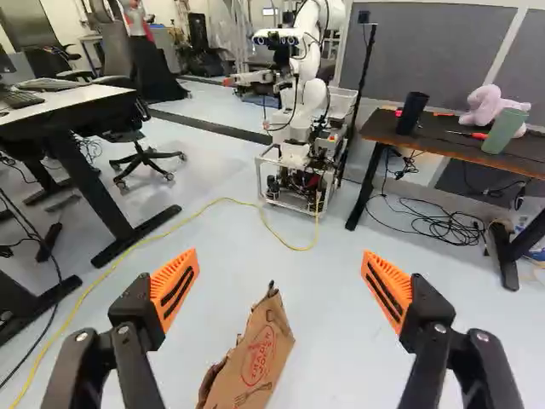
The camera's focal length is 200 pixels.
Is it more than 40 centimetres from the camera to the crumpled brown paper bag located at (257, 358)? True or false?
True
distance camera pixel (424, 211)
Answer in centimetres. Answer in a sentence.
In camera coordinates, pixel (424, 211) has a depth of 150.7 centimetres.
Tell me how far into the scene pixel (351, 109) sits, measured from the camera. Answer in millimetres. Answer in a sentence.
The range from the camera to pixel (351, 109) is 1256 millimetres.
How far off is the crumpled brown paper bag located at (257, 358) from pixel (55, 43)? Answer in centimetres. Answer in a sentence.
In the real scene, pixel (55, 43) and the crumpled brown paper bag located at (257, 358) are separated by 600.9 centimetres, point to point.
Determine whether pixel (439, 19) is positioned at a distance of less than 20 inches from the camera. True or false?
False
